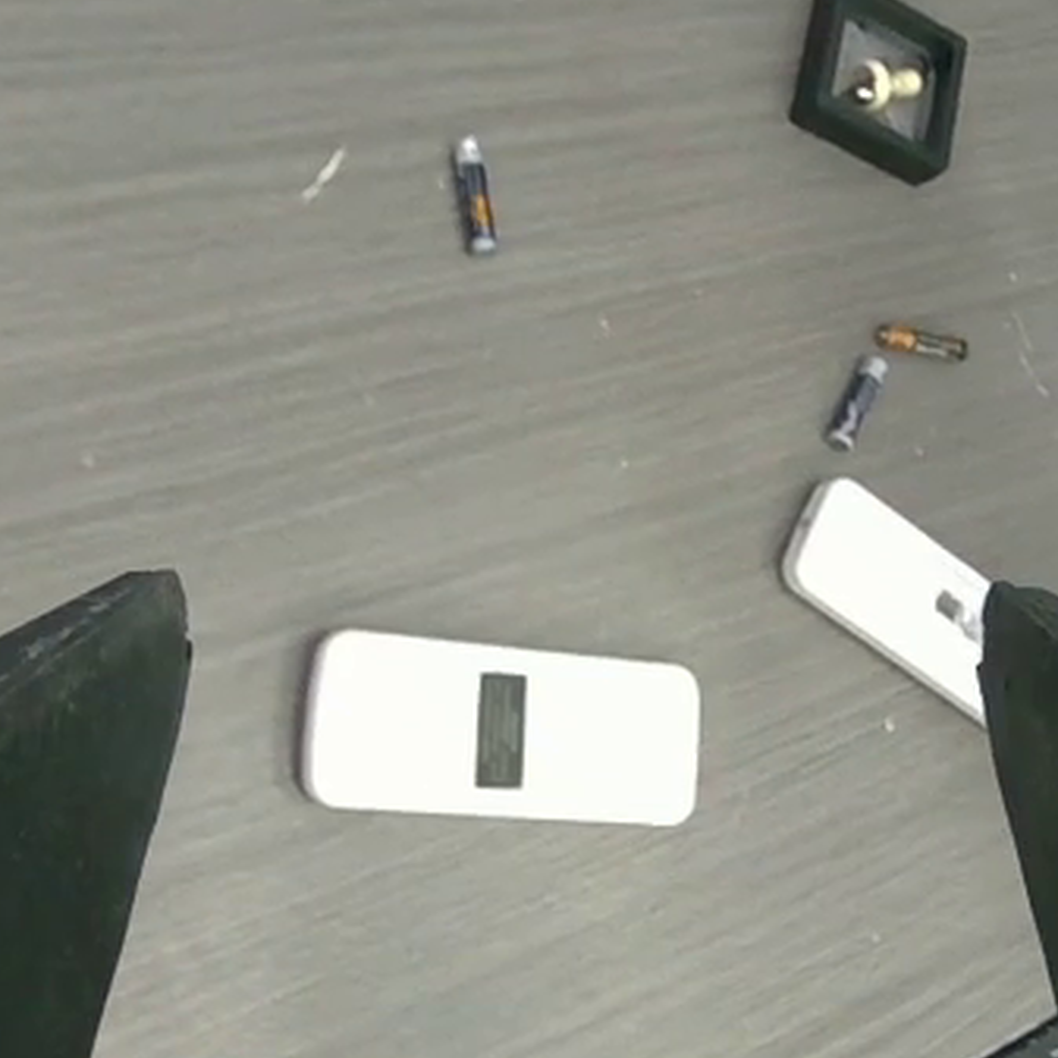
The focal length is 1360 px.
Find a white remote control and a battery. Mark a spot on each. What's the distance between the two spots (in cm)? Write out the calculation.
White remote control: at (507, 733), depth ≈ 43.7 cm
Battery: at (864, 365), depth ≈ 55.1 cm
Difference in the image plane ≈ 18.5 cm
Depth difference = 55.1 - 43.7 = 11.4 cm
Distance = √(difference in the image plane² + depth difference²) = √(18.5² + 11.4²) = 21.7 cm
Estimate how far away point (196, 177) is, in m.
0.449
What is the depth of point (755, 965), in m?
0.477
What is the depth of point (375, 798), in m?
0.415
